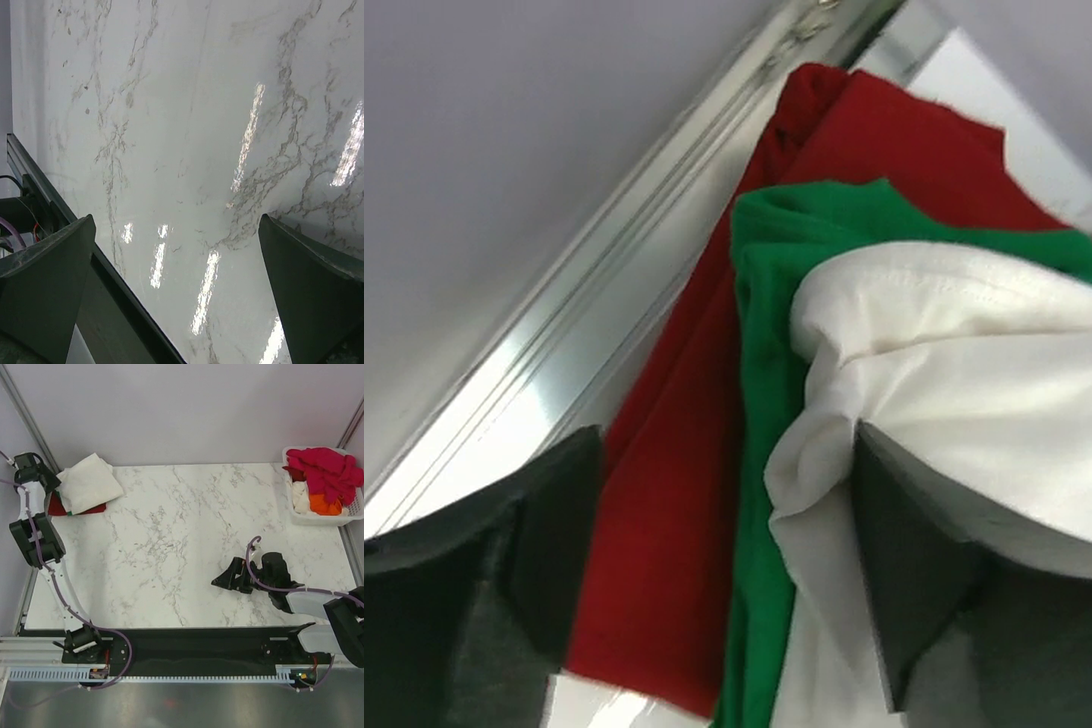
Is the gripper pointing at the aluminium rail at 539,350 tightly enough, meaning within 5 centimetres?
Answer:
No.
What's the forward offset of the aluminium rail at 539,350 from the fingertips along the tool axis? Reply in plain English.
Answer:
Along the gripper's pointing direction, the aluminium rail at 539,350 lies ahead of the fingertips by 4.9 centimetres.
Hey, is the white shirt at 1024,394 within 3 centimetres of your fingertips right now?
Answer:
No.
